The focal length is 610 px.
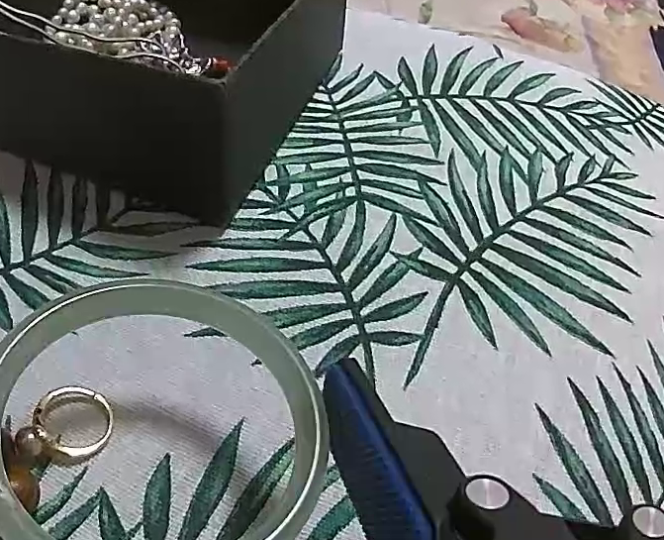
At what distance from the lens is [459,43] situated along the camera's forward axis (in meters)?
0.291

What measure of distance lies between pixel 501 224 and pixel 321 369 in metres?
0.090

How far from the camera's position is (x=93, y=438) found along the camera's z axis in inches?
5.74

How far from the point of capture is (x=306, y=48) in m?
0.213

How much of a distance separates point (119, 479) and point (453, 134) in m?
0.181

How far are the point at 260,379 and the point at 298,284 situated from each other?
0.035 m

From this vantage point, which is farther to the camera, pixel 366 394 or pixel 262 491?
pixel 262 491

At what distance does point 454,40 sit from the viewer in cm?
29.2

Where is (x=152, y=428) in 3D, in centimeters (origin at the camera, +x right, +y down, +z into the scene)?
(-4.5, 4.2, 15.1)

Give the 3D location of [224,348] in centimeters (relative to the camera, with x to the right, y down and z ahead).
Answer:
(-3.0, 2.2, 17.0)

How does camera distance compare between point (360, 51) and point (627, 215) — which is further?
point (360, 51)

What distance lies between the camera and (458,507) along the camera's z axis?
0.083 m

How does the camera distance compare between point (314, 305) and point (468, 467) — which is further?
point (314, 305)

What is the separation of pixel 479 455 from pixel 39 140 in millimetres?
177

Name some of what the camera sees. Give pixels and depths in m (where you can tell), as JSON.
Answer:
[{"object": "gold ring", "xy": [74, 420]}, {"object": "open black box", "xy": [143, 63]}, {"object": "pearl necklace", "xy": [114, 19]}, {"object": "round table", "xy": [599, 341], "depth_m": 0.188}, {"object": "pale green jade bangle", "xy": [148, 440]}]

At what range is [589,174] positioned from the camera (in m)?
0.242

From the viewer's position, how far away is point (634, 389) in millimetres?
178

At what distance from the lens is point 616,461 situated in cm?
16.2
